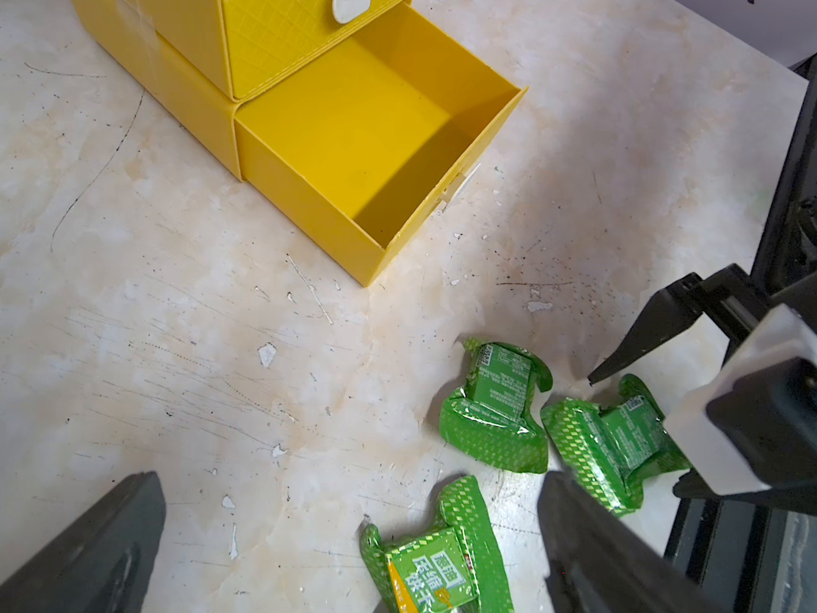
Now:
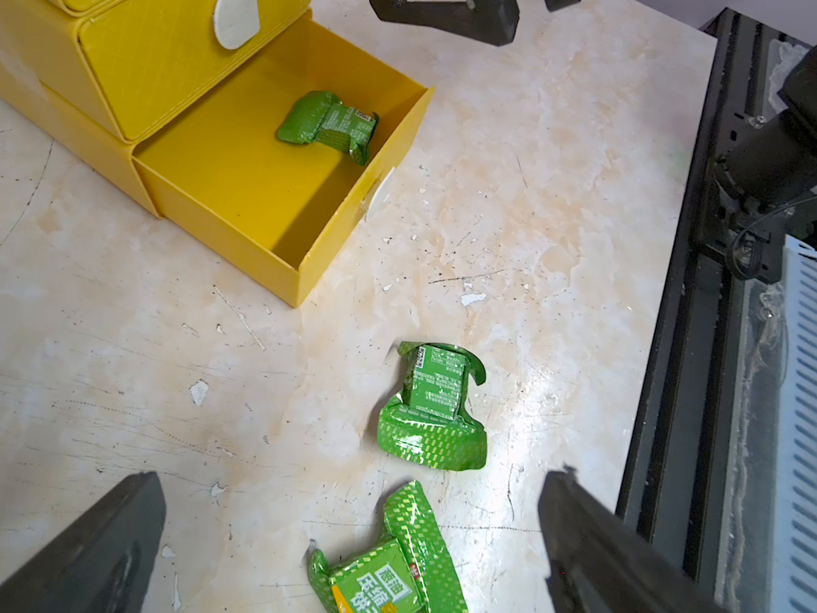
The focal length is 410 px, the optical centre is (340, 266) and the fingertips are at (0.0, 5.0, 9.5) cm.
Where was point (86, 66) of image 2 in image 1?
[220, 18]
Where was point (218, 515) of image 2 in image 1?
[277, 475]
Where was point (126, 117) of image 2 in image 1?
[240, 75]
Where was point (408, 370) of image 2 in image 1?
[472, 365]
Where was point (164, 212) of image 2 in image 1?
[246, 175]
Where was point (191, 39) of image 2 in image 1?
[309, 8]
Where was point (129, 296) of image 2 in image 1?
[206, 252]
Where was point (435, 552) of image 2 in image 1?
[487, 548]
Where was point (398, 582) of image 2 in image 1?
[452, 570]
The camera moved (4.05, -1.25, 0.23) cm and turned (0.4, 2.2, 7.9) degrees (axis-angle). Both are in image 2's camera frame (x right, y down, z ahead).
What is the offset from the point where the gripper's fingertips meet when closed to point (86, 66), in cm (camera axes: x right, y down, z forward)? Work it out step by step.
Match in image 1: (220, 18)
Lens distortion: small
Corrected for the turn = (220, 18) rotated by (-0.4, -2.2, -7.9) degrees = (170, 39)
Disparity in x = 170 − 86 = 84 px
Pixels from centre = 170 − 340 = -170 px
Depth = (focal length × move right − pixels from centre × move ahead) / disparity = (410 × 4.05 − (-170) × 0.23) / 84 = (1660.5 − (-39.1)) / 84 = 1699.6 / 84 = 20.2 cm
Right of the camera ≈ -12.6 cm
Down from the camera ≈ -9.2 cm
Offset = (right, down, depth) − fingertips = (-12.6, -9.2, 20.2) − (0.0, 5.0, 9.5) = (-12.6, -14.2, 10.7) cm
Is that point where the fingertips would close? no
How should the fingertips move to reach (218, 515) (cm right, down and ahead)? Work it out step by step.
Match in image 1: (277, 475)
Lens distortion: small
Corrected for the turn = (277, 475) rotated by (-0.4, -2.2, -7.9) degrees = (290, 488)
Disparity in x = 290 − 218 = 72 px
Pixels from centre = 290 − 340 = -50 px
Depth = (focal length × move right − pixels from centre × move ahead) / disparity = (410 × 4.05 − (-50) × 0.23) / 72 = (1660.5 − (-11.5)) / 72 = 1672 / 72 = 23.2 cm
Right of the camera ≈ -7.0 cm
Down from the camera ≈ 13.2 cm
Offset = (right, down, depth) − fingertips = (-7.0, 13.2, 23.2) − (0.0, 5.0, 9.5) = (-7.0, 8.2, 13.7) cm
Is that point where the fingertips would close? no
